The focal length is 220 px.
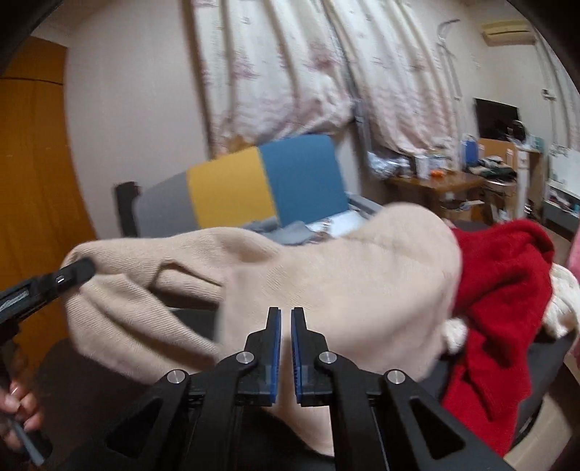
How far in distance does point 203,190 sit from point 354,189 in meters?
0.888

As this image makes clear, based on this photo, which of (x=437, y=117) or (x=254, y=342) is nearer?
(x=254, y=342)

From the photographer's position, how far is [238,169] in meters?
0.981

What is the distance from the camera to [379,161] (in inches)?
45.50

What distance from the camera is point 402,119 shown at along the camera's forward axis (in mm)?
1047

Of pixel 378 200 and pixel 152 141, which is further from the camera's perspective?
pixel 378 200

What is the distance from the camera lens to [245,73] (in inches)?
33.86

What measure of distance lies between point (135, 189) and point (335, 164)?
3.783 ft

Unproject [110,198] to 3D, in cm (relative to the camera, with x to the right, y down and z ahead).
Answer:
(-117.3, -35.8, 110.8)

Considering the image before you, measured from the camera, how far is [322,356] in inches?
2.97

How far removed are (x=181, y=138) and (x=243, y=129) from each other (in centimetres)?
39.3

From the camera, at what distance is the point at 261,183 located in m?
0.995

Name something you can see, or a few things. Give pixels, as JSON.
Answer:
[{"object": "red sweater", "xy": [500, 290]}]

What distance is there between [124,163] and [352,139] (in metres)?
1.427

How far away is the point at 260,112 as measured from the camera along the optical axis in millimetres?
975

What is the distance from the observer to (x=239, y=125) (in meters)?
0.989

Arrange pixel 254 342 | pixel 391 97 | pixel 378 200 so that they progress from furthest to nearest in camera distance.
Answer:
pixel 378 200 > pixel 391 97 > pixel 254 342

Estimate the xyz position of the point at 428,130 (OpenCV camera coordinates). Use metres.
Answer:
(0.931, -0.793, 1.074)
